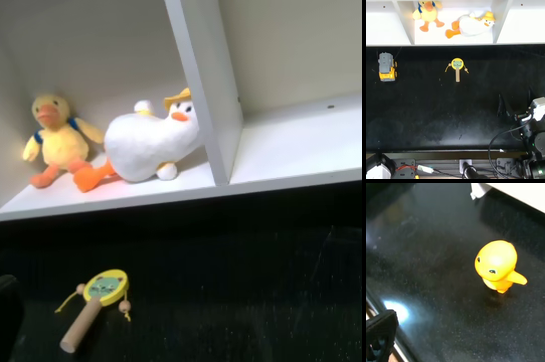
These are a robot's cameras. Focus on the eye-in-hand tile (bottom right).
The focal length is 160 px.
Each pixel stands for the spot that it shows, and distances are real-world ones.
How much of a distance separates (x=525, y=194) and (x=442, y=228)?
23.0cm

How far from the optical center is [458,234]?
1.460 feet

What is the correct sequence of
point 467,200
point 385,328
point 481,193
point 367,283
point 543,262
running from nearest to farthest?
point 385,328, point 543,262, point 367,283, point 481,193, point 467,200

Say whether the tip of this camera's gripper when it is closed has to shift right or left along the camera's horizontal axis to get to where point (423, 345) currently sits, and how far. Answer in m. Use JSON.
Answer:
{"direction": "left", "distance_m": 0.071}

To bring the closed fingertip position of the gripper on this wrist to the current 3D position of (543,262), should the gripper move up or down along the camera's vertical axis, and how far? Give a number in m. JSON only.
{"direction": "up", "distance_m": 0.060}

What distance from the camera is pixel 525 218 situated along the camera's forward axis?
0.429 m

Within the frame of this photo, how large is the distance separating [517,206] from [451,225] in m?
0.199

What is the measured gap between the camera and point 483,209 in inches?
18.63

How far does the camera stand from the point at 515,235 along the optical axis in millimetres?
411

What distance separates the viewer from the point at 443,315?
0.352 metres

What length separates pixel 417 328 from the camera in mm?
349

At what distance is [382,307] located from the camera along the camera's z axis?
1.275 ft

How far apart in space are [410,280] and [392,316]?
315mm

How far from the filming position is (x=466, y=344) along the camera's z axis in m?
0.317

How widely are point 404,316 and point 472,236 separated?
26.3cm

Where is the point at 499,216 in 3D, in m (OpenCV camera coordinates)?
(0.126, -0.160, 0.449)

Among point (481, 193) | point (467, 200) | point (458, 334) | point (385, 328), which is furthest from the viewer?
point (467, 200)

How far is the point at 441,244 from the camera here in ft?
1.442

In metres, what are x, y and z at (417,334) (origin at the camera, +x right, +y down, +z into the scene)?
(-0.080, 0.132, 0.344)

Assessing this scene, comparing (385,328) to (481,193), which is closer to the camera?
(385,328)

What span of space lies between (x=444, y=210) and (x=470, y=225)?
107 millimetres

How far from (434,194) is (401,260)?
0.865ft

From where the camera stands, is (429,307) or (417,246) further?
(417,246)

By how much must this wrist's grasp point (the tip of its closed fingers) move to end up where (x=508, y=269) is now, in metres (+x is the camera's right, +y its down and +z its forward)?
(0.078, -0.040, 0.157)

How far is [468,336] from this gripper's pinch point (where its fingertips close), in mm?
246

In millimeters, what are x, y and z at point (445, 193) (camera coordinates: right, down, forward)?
(-32, -264, 537)

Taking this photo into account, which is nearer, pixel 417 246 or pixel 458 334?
pixel 458 334
